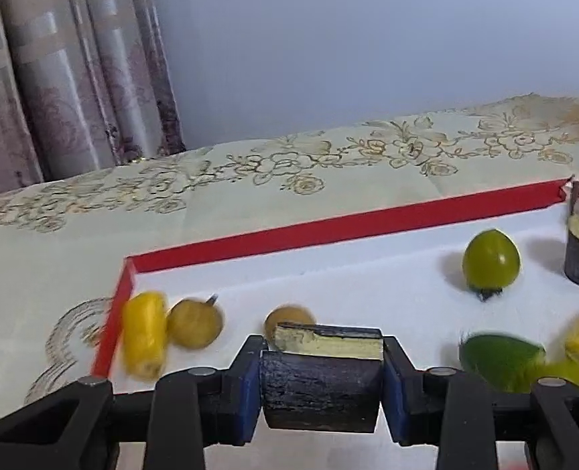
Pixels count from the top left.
The 3D distance between the point at (280, 436) and the point at (458, 410) comes to 15.7 cm.
The point at (458, 410) is at a depth of 8.3 cm.
The estimated distance from the point at (299, 386) to the point at (252, 234) is 19.2 cm.
Straight-line distance, the point at (324, 457) to the point at (404, 370): 11.9 cm.
